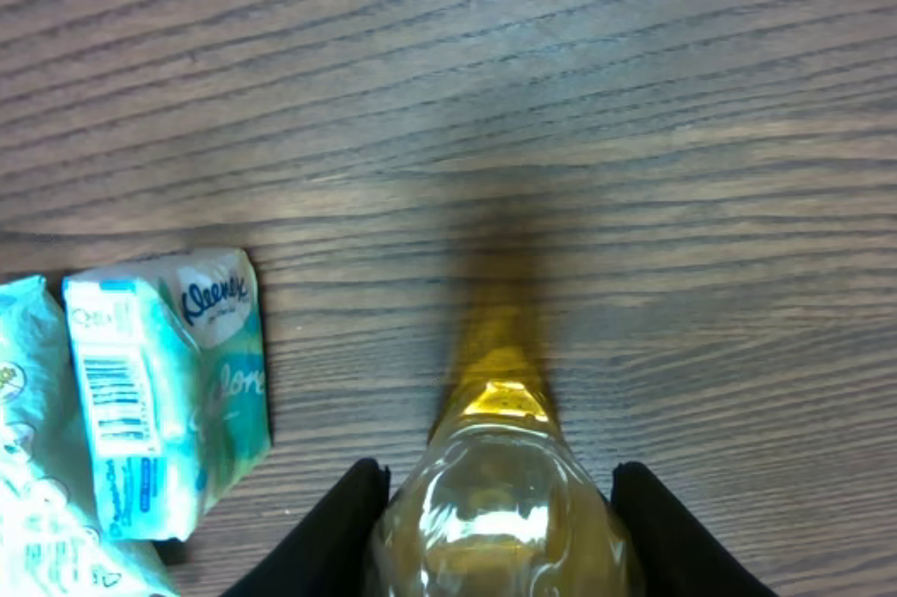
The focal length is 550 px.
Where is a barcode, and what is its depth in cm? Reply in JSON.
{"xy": [115, 374], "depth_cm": 13.7}
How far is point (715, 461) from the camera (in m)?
0.20
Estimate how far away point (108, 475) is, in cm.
14.5
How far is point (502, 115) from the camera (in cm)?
17.3
